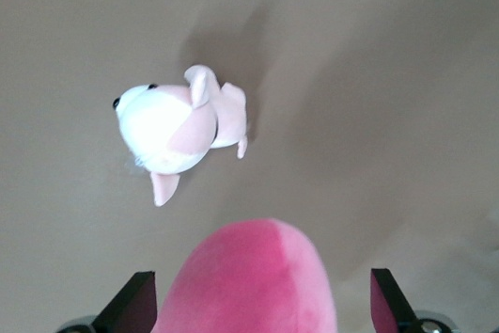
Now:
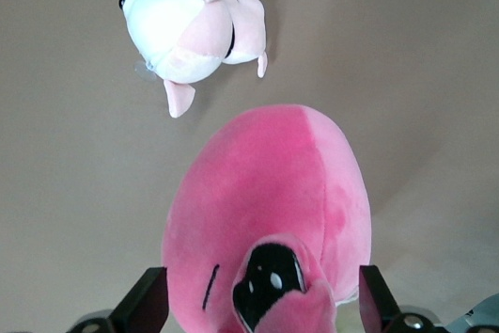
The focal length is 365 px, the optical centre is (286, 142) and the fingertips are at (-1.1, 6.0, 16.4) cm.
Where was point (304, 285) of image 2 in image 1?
out of view
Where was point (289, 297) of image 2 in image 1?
out of view
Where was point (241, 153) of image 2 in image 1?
[224, 279]
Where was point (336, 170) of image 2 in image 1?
[307, 294]
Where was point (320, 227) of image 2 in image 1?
out of view
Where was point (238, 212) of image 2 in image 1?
out of view
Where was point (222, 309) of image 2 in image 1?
out of view
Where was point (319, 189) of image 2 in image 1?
[291, 316]
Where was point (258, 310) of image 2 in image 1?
out of view
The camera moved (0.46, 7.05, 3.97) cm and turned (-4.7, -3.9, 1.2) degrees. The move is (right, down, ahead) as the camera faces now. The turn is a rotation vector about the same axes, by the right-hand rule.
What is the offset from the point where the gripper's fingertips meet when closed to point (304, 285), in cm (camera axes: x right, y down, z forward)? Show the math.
Match in image 1: out of view, so can't triangulate
Depth by eye ~ 15.5 cm
Right of the camera = (x - centre x) * depth / focal length = (304 - 286) * 15.5 / 365 = 0.8 cm
Down from the camera = (y - centre y) * depth / focal length = (285 - 142) * 15.5 / 365 = 6.1 cm
From the fingertips = (right, down, depth) - fingertips = (0.8, 6.1, 15.5) - (-1.1, 6.0, 16.4) = (1.9, 0.1, -0.9) cm
If I closed now, would that point be between the fingertips? yes
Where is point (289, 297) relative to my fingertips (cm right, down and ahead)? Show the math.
Match in image 1: out of view, so can't triangulate
Depth by eye ~ 15.3 cm
Right of the camera = (x - centre x) * depth / focal length = (289 - 286) * 15.3 / 365 = 0.1 cm
Down from the camera = (y - centre y) * depth / focal length = (297 - 142) * 15.3 / 365 = 6.5 cm
From the fingertips = (right, down, depth) - fingertips = (0.1, 6.5, 15.3) - (-1.1, 6.0, 16.4) = (1.2, 0.5, -1.1) cm
If I closed now, would that point be between the fingertips? yes
